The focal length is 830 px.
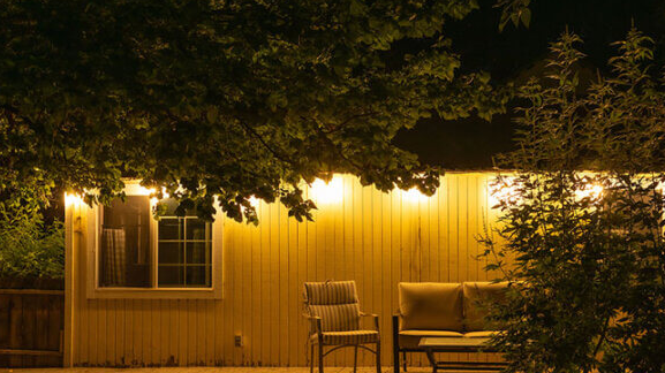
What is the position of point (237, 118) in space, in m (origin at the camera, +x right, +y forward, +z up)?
(-0.57, 5.14, 0.42)

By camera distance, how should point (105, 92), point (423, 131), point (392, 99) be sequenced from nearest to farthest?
point (105, 92), point (392, 99), point (423, 131)

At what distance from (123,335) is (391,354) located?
3090 millimetres

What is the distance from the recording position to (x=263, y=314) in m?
9.54

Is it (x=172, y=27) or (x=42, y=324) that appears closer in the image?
(x=172, y=27)

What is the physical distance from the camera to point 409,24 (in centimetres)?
541

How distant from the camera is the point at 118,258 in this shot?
9.77 metres

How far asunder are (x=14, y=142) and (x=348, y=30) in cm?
218

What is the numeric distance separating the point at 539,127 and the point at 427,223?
4.26 meters

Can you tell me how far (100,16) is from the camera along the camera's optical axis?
472 cm

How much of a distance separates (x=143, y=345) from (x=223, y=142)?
5.07m

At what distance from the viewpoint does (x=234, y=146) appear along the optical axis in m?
5.67

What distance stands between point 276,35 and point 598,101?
83.5 inches

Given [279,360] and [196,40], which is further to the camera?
[279,360]

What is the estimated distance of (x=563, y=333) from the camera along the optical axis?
4.73 meters

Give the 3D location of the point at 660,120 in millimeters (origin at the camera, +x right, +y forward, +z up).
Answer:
(1992, 4913, 404)

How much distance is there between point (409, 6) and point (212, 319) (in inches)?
208

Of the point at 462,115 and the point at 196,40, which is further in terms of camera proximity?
the point at 462,115

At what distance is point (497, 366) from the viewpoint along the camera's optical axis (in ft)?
25.2

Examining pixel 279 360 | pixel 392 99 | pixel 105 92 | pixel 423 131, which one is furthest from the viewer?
pixel 423 131

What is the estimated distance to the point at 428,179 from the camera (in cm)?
560

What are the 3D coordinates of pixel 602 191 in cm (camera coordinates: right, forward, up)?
(164, 495, -3)

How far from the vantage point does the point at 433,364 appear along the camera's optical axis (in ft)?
25.2
